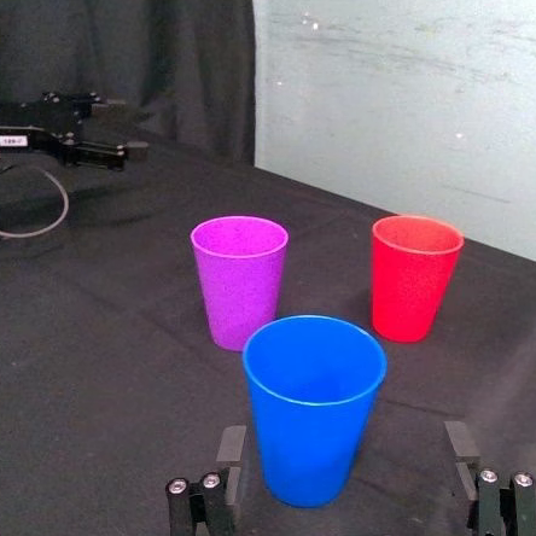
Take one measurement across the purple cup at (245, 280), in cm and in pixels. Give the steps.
Real span ≈ 5.4 cm
Opposite edges: (202, 290), (282, 273)
Span in pixels = sqrt((282 - 202)^2 + (290 - 273)^2) = 82 px
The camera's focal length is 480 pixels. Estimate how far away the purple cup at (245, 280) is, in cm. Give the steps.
Distance = focal length * real span / span in pixels = 480 * 5.4 / 82 = 31.6 cm
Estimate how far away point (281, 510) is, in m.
0.236
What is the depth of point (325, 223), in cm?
54.6
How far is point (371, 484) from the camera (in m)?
0.253
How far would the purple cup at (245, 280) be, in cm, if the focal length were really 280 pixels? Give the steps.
Distance = focal length * real span / span in pixels = 280 * 5.4 / 82 = 18.4 cm
